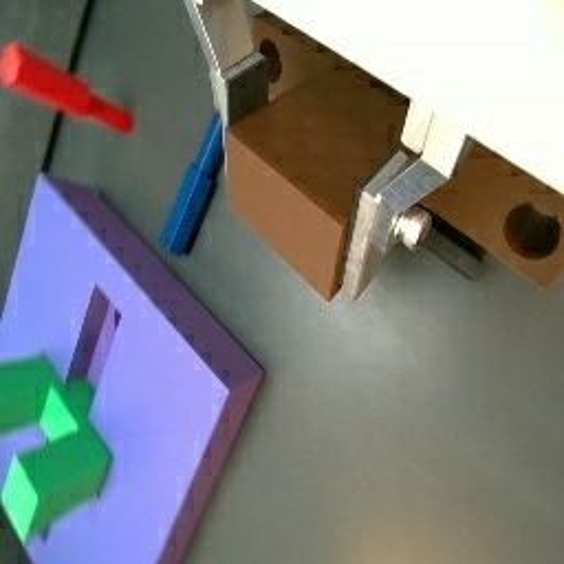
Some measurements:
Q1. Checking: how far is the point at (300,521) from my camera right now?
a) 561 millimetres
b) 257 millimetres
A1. b

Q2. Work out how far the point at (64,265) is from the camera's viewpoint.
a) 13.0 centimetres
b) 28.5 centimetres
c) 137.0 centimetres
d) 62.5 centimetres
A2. b

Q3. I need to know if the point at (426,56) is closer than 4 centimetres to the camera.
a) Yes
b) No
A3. b

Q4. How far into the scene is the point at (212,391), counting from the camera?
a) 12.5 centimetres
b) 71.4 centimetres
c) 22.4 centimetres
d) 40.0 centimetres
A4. c

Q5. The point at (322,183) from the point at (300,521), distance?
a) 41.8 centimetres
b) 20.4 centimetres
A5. b

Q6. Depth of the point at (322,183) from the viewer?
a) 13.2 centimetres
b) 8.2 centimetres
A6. a

